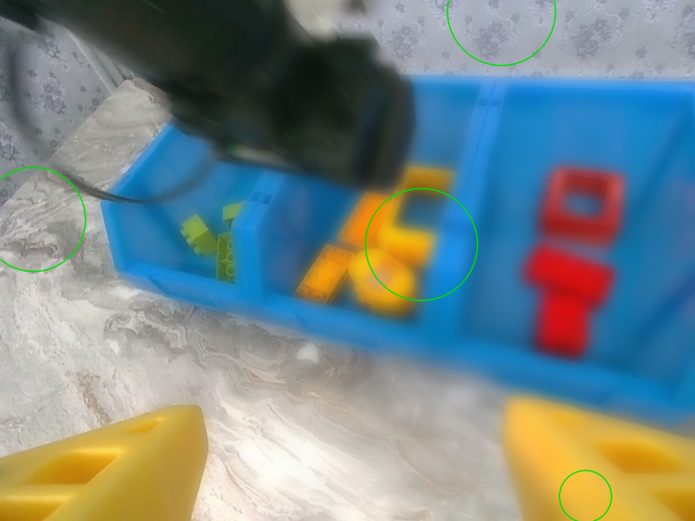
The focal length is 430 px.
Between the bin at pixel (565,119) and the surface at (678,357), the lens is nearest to the surface at (678,357).
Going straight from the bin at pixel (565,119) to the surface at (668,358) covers 209 millimetres.
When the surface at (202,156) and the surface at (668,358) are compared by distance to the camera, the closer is the surface at (668,358).
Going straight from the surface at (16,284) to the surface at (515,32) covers 676 millimetres.
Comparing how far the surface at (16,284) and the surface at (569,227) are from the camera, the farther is the surface at (16,284).
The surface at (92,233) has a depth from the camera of 521 millimetres.
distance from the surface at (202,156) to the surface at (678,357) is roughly 447 millimetres
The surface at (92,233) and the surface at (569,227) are 532 millimetres apart.
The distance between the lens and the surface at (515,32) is 523 millimetres.
